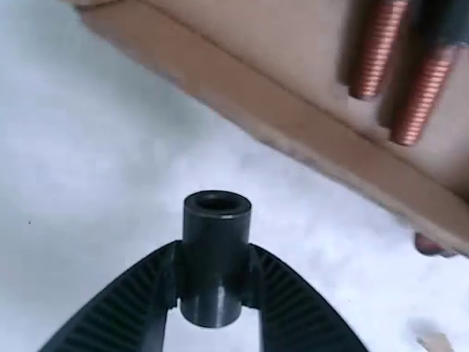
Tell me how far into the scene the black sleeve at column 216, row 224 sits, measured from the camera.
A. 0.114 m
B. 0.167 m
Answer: A. 0.114 m
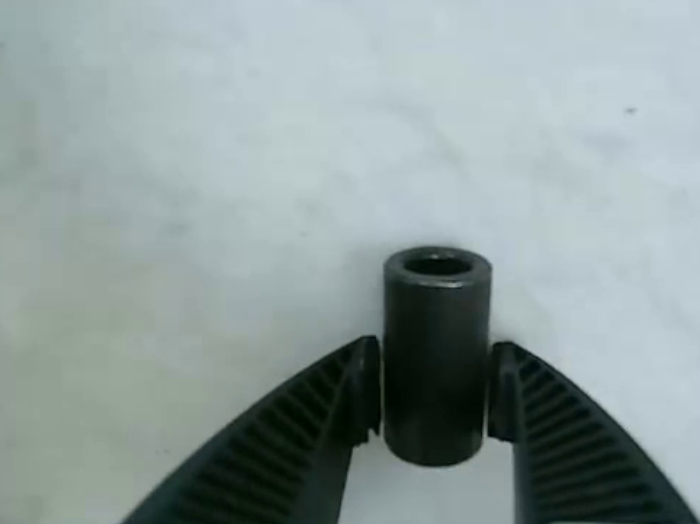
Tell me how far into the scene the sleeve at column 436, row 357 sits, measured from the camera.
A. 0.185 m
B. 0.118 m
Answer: B. 0.118 m
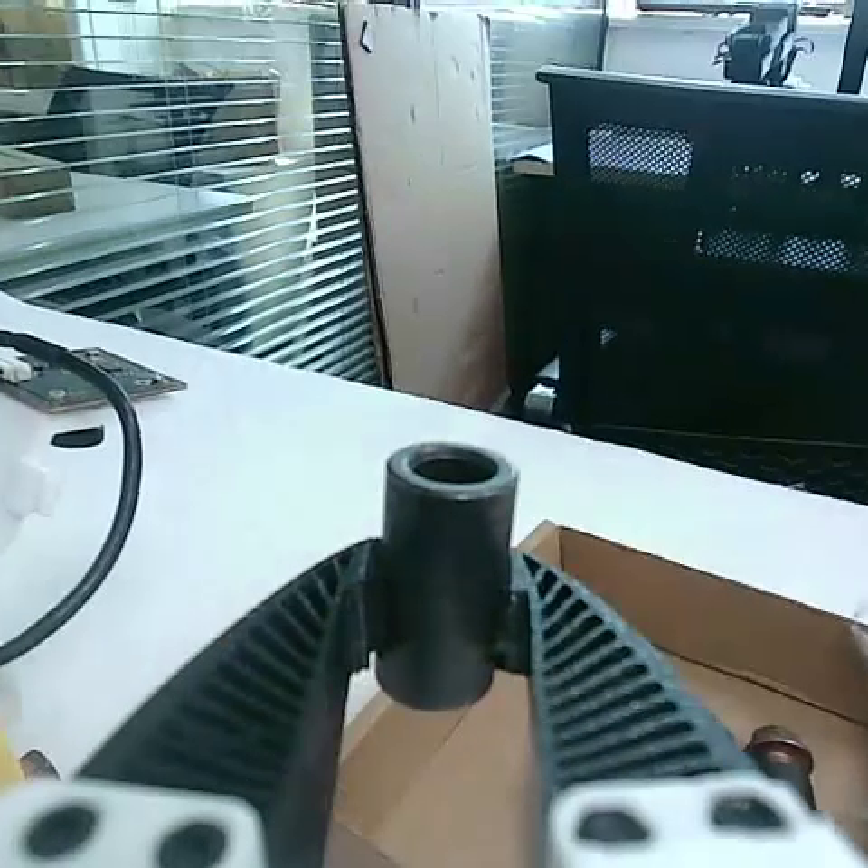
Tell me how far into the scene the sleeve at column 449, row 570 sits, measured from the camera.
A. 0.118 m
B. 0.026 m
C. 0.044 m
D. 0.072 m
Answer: A. 0.118 m
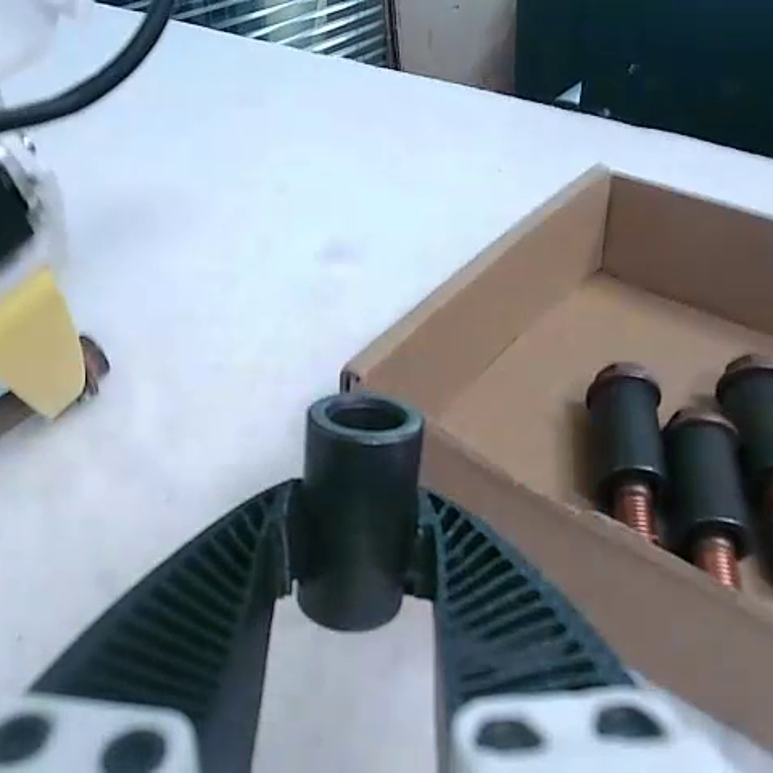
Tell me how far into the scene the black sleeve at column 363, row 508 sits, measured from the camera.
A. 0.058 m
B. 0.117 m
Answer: B. 0.117 m
